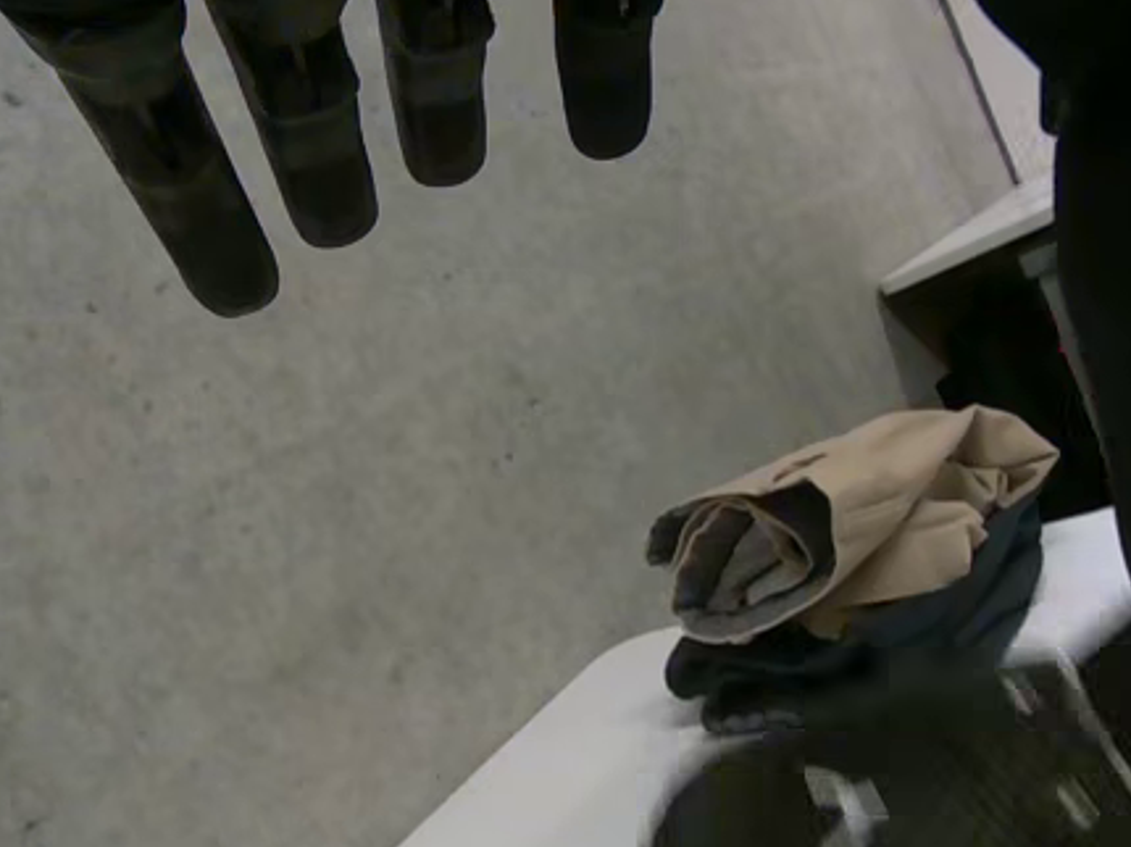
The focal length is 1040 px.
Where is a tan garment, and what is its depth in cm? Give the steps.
Location: (874, 514)
Opposite edges: (824, 442), (893, 598)
Size in the image = √((893 − 824)² + (598 − 442)²) = 171 px
True size ≈ 10.1 cm
Depth = focal length × true size / size in the image = 1040 × 10.1 / 171 = 61.4 cm
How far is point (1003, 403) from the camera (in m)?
1.939
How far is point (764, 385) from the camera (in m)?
1.393
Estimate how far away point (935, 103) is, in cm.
227.9
